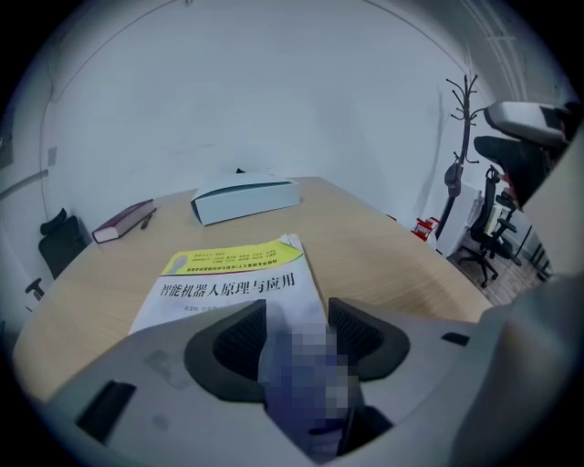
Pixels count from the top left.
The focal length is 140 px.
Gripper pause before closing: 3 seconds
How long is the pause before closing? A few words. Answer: 3 seconds
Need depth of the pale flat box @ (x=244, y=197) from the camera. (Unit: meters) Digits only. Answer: 0.278
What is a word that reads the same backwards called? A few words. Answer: A palindrome
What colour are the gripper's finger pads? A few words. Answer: Black
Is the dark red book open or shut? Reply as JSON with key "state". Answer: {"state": "shut"}
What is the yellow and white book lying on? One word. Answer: Table
